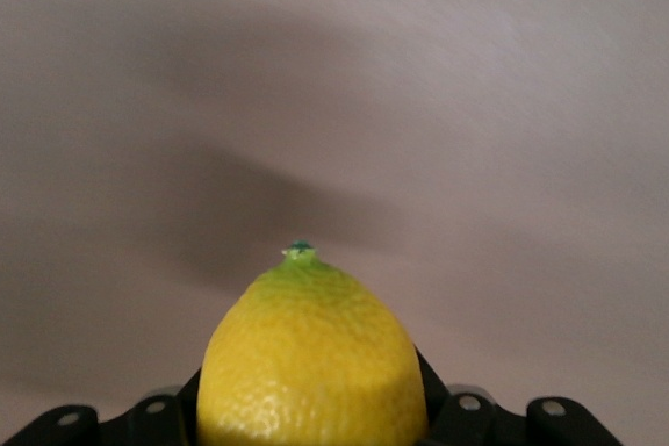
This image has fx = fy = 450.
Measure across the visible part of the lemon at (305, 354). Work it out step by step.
Actual size ≈ 5.2 cm
Opposite edges: (206, 354), (415, 354)
Size in the image = 415 - 206 = 209 px
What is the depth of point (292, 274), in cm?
11.7
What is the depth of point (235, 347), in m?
0.10
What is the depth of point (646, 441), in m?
0.29
